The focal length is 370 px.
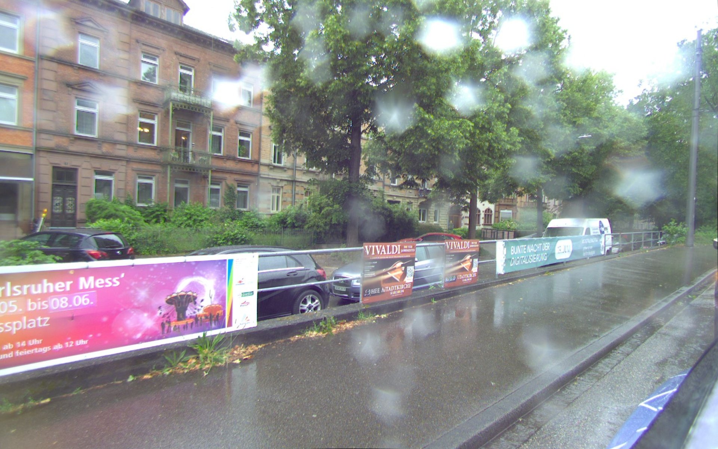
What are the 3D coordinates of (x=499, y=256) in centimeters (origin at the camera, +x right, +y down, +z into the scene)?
(310, 75, 793)

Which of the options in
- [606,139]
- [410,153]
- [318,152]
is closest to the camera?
[410,153]

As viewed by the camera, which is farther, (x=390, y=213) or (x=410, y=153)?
(x=390, y=213)

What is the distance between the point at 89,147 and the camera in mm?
20469

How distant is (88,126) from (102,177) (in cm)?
285

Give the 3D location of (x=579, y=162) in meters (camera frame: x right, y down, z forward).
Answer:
(16.94, -4.15, 27.99)

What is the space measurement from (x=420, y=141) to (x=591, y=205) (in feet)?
110

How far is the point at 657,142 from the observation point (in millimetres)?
36994

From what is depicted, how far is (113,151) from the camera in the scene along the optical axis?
21.2 metres

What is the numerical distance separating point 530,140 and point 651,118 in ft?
55.4

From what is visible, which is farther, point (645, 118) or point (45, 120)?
point (645, 118)

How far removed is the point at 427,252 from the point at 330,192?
24.0 feet

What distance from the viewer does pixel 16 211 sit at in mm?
18988

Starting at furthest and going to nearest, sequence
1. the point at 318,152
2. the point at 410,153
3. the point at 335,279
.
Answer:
the point at 318,152 → the point at 410,153 → the point at 335,279

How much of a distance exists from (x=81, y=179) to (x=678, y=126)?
1628 inches

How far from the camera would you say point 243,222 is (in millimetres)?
23632

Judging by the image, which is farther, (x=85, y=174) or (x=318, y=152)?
(x=85, y=174)

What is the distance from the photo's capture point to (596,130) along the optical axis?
26912 mm

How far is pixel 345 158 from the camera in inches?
655

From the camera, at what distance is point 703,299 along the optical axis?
287 inches

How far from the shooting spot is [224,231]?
18804 millimetres

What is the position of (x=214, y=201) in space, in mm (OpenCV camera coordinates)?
(-9858, -1264, 26170)

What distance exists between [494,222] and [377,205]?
3201 centimetres
